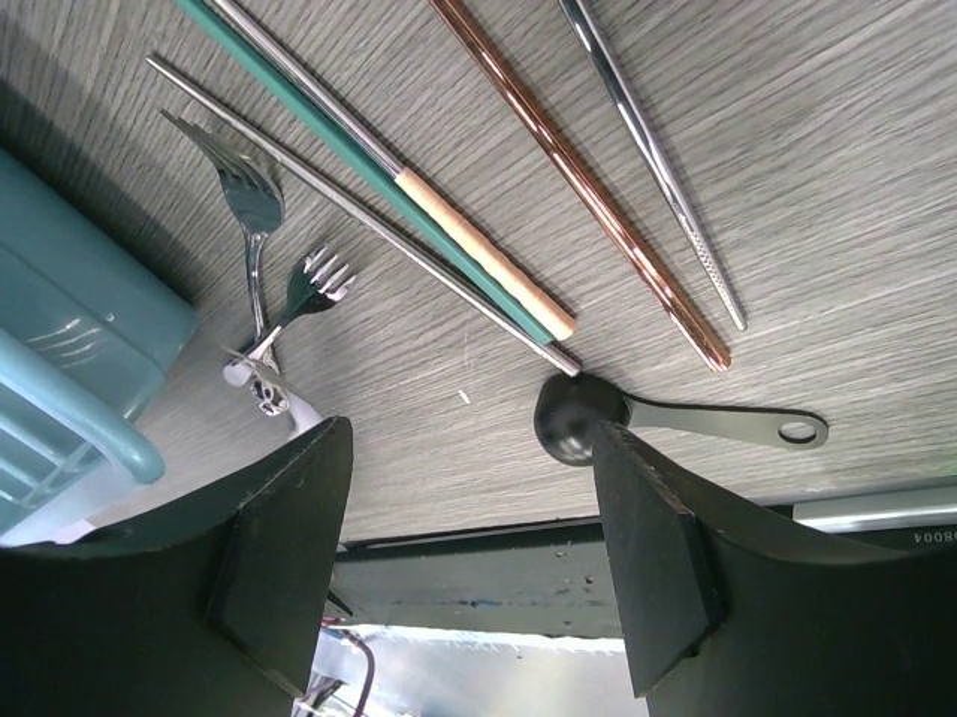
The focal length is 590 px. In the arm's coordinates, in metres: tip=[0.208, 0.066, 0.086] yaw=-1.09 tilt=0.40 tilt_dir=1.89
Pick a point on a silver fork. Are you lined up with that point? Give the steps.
Silver fork: pixel (254, 197)
Where the gripper would land: (557, 265)
Error right in the image ≈ -0.118 m
Error up in the image ≈ 0.002 m
Image right, in the arm's axes = (cos(yaw), sin(yaw)) = (cos(-1.09), sin(-1.09)) = (0.462, -0.887)
Image up, in the arm's axes = (-sin(yaw), cos(yaw)) = (0.887, 0.462)
Move = error right × image right + error up × image up = -0.118 × (0.462, -0.887) + 0.002 × (0.887, 0.462) = (-0.053, 0.106) m
New position = tip + move = (0.208, 0.066) + (-0.053, 0.106) = (0.155, 0.172) m
Length of the move = √((-0.053)² + 0.106²) = 0.119 m
Lined up (within 0.02 m)? 0.119 ≥ 0.02, so no
